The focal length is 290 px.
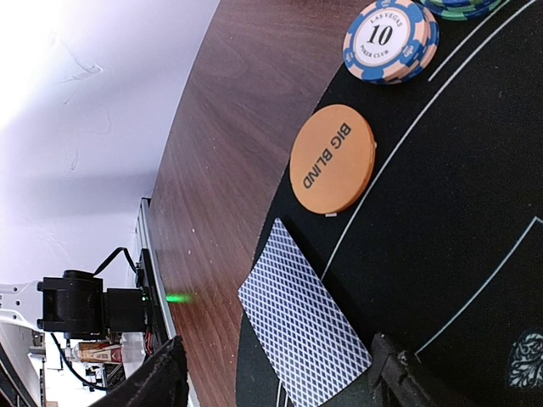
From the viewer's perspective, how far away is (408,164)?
0.094 m

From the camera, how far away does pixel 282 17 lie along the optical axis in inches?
7.07

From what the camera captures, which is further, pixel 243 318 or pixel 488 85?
pixel 243 318

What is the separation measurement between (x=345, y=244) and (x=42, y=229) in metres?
0.587

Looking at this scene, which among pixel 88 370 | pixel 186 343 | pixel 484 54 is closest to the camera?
pixel 484 54

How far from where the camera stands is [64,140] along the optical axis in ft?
1.234

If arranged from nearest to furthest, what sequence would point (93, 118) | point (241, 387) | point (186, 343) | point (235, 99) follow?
point (241, 387)
point (235, 99)
point (186, 343)
point (93, 118)

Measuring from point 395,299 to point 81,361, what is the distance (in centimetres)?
92.7

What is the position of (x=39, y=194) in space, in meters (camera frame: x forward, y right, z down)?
(0.401, -0.429, -0.012)

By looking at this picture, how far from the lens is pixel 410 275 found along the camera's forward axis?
0.290 ft

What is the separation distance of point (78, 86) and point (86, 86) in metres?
0.014

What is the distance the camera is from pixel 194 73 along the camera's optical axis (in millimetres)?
332

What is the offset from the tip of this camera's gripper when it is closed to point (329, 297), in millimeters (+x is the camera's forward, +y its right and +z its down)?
(23, 21, -14)

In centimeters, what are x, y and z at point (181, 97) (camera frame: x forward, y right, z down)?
(36.6, -13.0, -14.3)

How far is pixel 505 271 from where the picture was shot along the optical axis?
0.062 metres

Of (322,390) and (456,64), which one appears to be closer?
(456,64)

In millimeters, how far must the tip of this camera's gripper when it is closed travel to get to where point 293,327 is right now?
40

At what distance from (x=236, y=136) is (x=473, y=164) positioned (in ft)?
0.548

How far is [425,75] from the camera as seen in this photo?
89 millimetres

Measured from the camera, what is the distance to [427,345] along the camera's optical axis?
3.08 inches

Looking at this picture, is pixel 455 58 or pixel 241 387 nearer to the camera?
pixel 455 58

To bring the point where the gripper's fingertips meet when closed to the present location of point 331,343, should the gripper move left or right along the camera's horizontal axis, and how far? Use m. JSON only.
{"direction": "right", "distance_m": 0.022}

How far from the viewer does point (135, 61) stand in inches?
13.82

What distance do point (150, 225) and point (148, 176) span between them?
92 mm

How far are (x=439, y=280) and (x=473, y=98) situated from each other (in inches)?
2.36

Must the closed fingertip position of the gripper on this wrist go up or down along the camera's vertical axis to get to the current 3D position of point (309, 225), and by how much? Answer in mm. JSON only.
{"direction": "up", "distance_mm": 43}

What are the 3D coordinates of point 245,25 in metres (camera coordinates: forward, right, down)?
(0.230, -0.028, -0.161)
